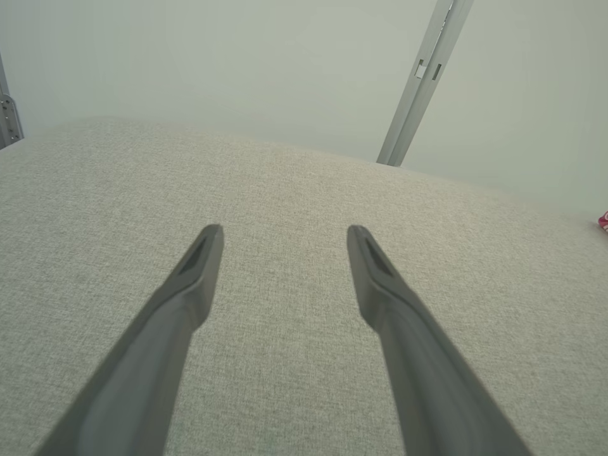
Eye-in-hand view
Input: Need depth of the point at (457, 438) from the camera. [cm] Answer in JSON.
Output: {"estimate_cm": 5}
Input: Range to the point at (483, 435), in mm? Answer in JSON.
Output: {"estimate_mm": 54}
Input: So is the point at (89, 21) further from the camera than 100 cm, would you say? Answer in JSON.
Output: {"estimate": false}
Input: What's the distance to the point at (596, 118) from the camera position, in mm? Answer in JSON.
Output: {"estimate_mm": 779}
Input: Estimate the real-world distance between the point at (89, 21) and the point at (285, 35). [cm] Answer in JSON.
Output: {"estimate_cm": 44}
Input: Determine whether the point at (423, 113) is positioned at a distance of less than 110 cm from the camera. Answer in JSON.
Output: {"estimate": true}
